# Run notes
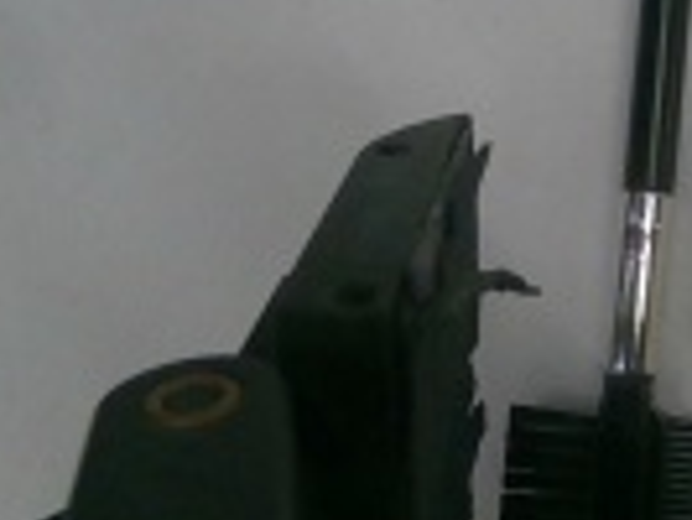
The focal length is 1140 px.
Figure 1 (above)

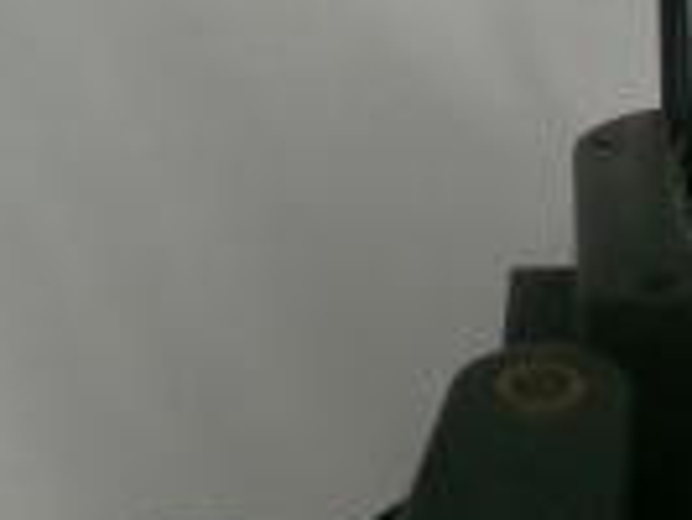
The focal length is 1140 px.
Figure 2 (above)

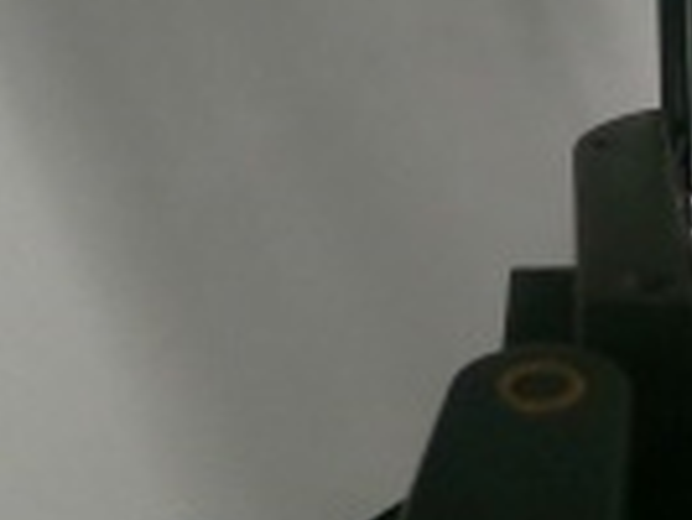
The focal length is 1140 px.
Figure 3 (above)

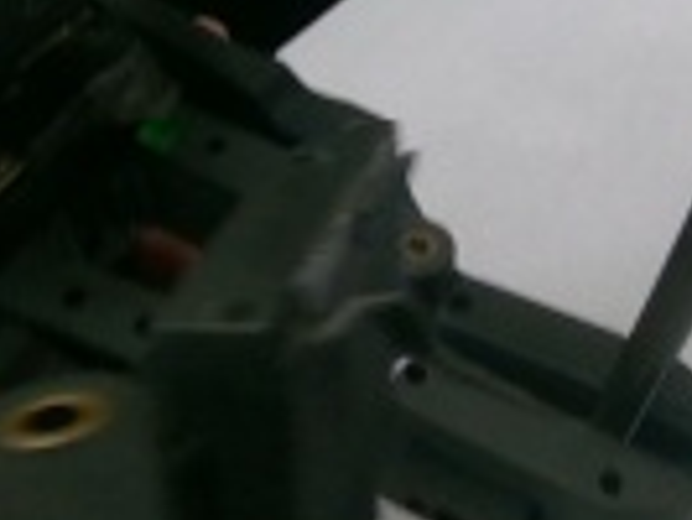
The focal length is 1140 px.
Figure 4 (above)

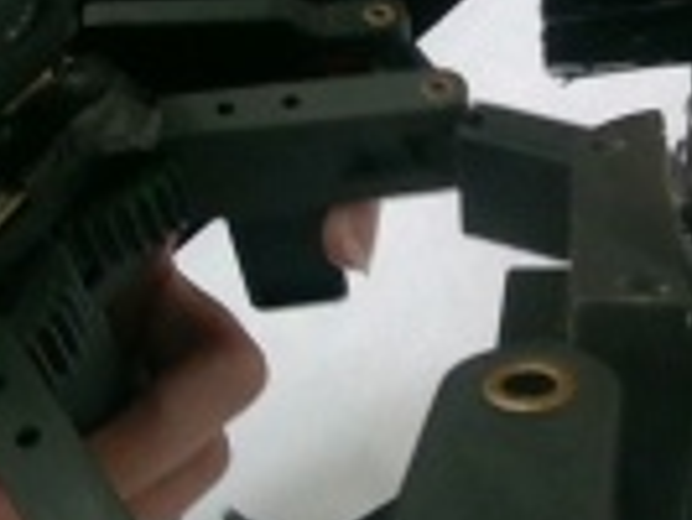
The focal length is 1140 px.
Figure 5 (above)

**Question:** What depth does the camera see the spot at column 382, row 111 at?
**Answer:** 181 millimetres

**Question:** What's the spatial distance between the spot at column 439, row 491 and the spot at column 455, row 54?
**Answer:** 443 millimetres

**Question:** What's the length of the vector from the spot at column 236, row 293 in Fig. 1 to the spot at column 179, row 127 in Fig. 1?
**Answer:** 22 millimetres

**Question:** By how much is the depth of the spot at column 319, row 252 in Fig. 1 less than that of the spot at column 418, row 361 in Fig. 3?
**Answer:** 106 millimetres

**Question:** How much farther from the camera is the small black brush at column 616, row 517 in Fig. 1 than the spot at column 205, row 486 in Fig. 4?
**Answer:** 44 millimetres

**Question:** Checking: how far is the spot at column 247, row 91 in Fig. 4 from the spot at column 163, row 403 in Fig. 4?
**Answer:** 108 millimetres

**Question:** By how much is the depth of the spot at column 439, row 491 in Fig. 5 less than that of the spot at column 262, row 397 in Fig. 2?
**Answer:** 110 millimetres

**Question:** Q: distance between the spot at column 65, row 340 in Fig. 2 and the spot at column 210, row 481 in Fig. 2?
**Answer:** 31 millimetres

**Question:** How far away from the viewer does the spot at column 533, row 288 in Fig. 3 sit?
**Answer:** 93 millimetres

